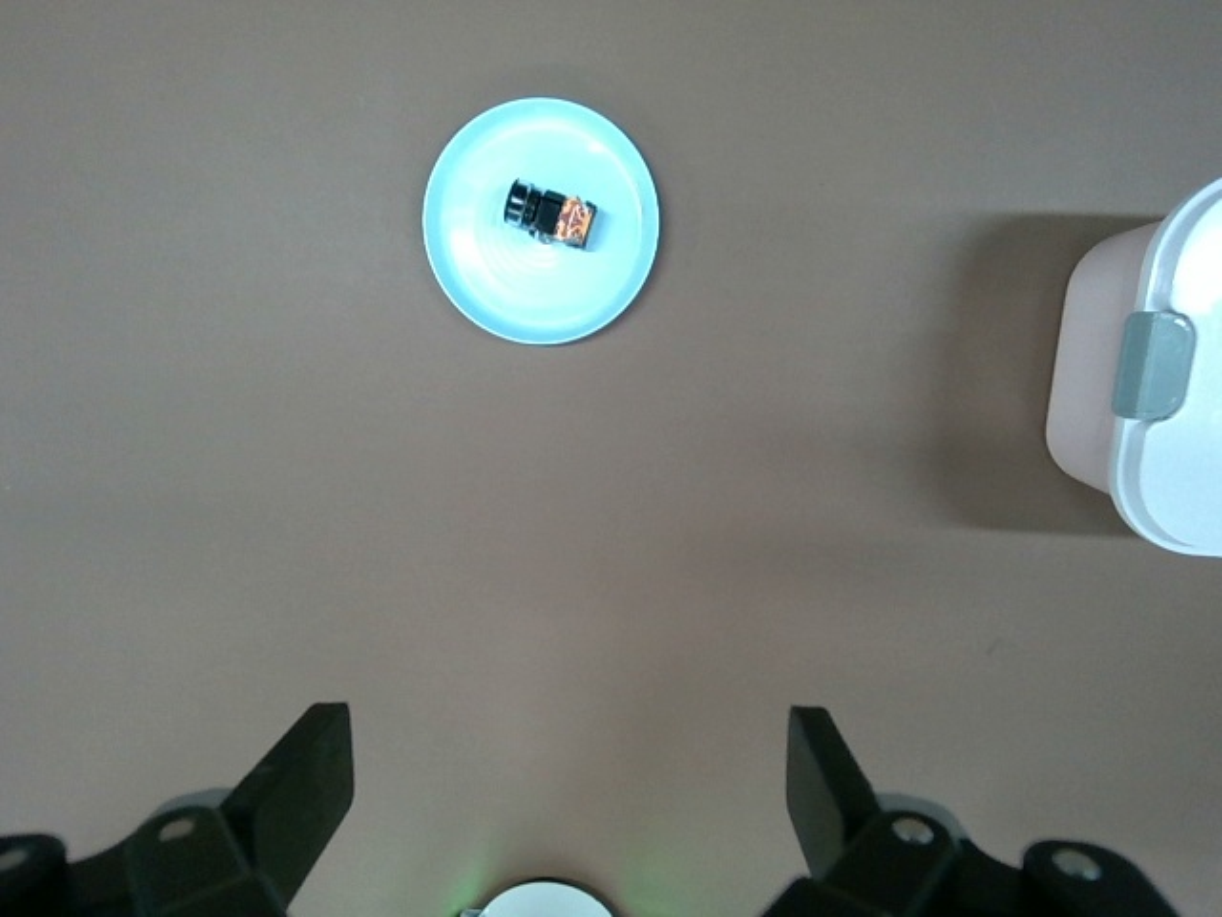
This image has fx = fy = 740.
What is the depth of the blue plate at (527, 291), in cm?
56.7
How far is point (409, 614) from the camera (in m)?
0.658
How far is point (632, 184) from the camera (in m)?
0.575
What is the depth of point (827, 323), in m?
0.599
